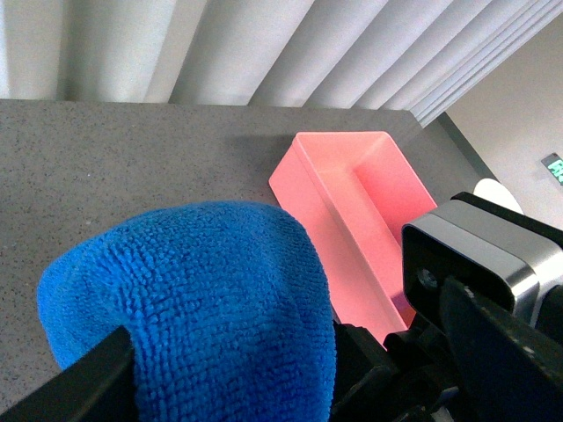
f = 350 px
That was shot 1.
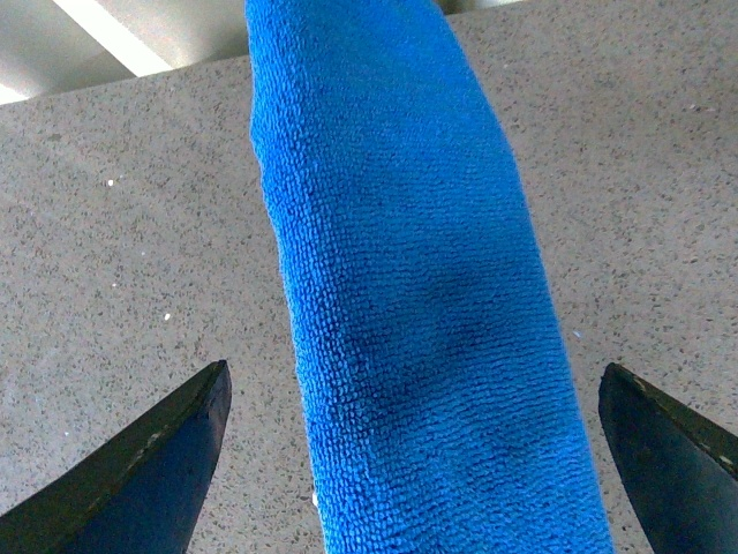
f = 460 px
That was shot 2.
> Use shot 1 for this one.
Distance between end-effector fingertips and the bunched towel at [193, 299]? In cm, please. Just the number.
3.5
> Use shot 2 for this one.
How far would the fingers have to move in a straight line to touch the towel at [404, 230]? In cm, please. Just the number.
5.7
